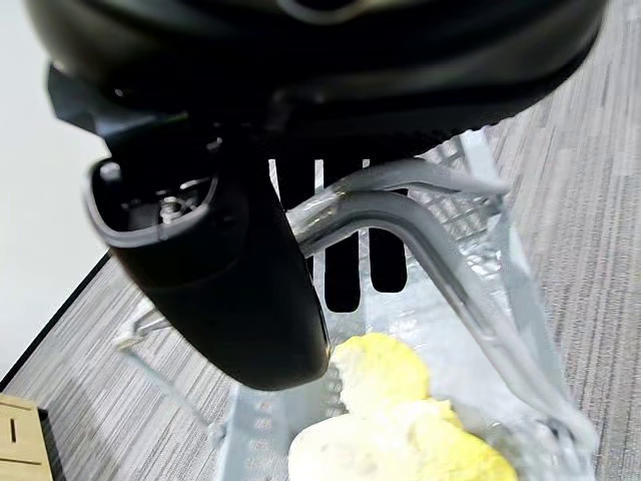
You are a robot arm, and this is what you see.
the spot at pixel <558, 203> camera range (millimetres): 713
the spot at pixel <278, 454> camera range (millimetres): 262
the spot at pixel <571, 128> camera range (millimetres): 815
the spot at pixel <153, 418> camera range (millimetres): 1101
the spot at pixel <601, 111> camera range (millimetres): 792
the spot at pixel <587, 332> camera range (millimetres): 544
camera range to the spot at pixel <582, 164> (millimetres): 736
